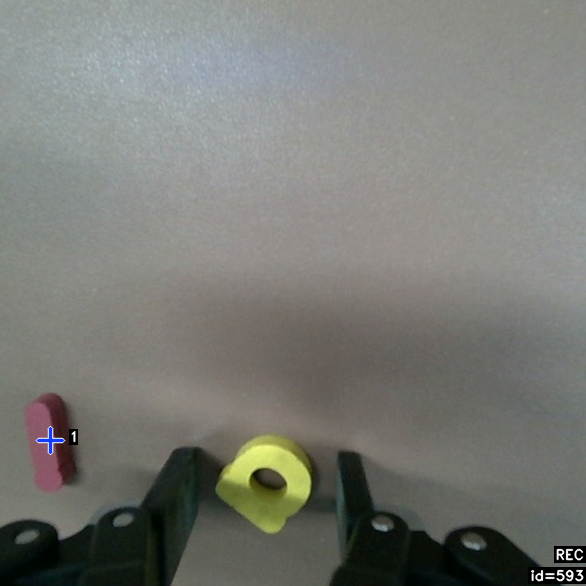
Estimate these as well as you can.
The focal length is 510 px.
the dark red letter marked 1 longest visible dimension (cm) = 2.9
